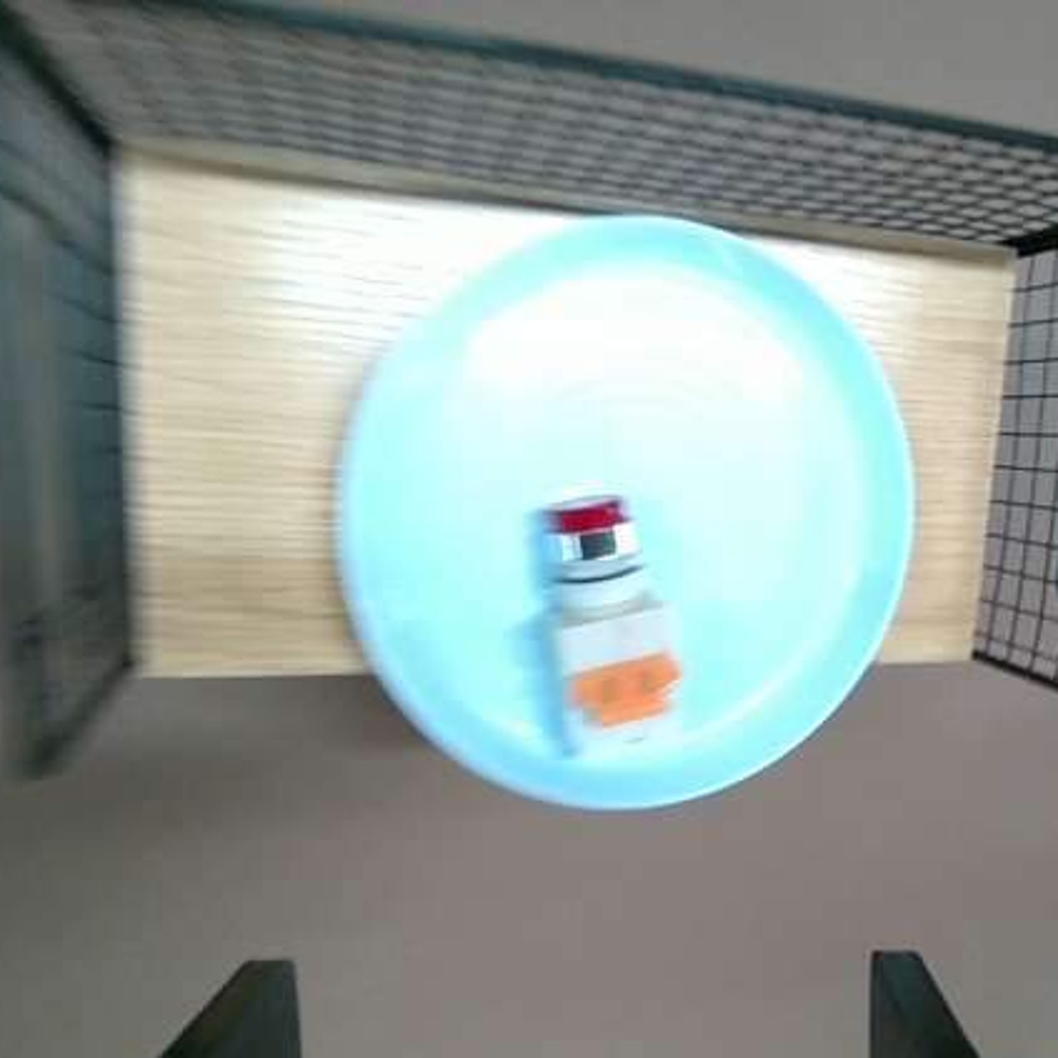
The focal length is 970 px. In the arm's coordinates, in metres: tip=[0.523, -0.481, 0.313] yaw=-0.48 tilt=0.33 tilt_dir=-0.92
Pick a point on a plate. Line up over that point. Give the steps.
Plate: pixel (646, 361)
Spot straight below the gripper: (478, 717)
Offset right in the picture ≈ 0.061 m
Offset up in the picture ≈ 0.106 m
Picture right, in the arm's axes = (cos(yaw), sin(yaw)) = (cos(-0.48), sin(-0.48)) = (0.887, -0.462)
Picture up, in the arm's axes = (-sin(yaw), cos(yaw)) = (0.462, 0.887)
Move = offset right × picture right + offset up × picture up = 0.061 × (0.887, -0.462) + 0.106 × (0.462, 0.887) = (0.103, 0.066) m
Target = tip + move = (0.523, -0.481) + (0.103, 0.066) = (0.626, -0.415) m
Distance to move = √(0.103² + 0.066²) = 0.122 m
Lined up to begin with (within 0.02 m)? 0.122 ≥ 0.02, so no
